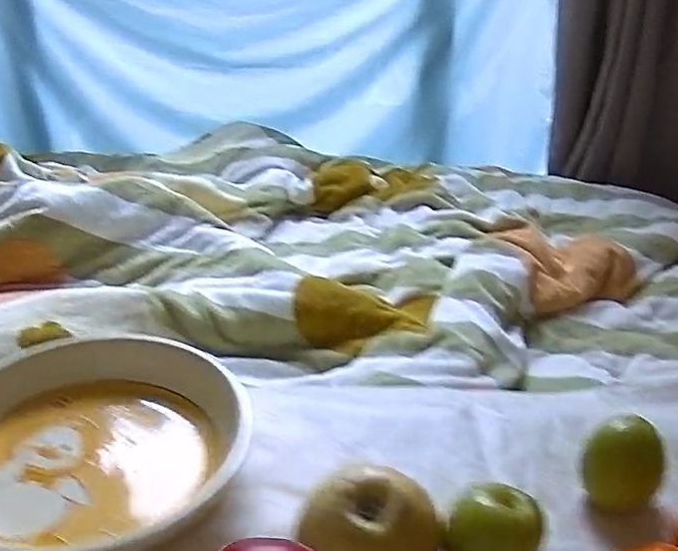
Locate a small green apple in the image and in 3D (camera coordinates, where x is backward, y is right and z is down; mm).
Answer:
(491, 531), at (-323, 72, 114)

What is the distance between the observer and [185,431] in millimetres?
427

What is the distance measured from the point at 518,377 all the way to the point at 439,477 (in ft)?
1.362

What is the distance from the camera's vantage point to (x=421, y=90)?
158.3cm

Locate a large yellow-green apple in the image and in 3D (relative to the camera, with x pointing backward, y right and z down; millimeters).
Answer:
(370, 531), at (-305, 14, 108)

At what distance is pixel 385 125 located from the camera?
161.4cm

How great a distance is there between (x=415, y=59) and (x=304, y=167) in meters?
0.425

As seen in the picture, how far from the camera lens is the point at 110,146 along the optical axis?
1.619m

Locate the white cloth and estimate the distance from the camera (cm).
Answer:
(470, 423), 45.1 cm

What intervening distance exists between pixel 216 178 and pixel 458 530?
1014 millimetres

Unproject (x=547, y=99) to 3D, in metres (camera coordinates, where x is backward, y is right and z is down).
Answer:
(-1.598, 0.462, -0.405)

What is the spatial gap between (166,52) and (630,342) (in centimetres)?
111.8

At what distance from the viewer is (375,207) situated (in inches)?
47.13

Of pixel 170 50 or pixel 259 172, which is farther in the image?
pixel 170 50

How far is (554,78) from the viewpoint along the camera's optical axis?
1480 millimetres

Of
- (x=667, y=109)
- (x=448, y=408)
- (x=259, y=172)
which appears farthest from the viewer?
(x=667, y=109)

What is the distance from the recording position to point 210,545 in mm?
356

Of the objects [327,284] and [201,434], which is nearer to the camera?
[201,434]

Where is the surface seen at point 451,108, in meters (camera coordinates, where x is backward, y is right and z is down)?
(-1.604, 0.246, -0.371)

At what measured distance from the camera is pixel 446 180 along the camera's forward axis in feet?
4.135
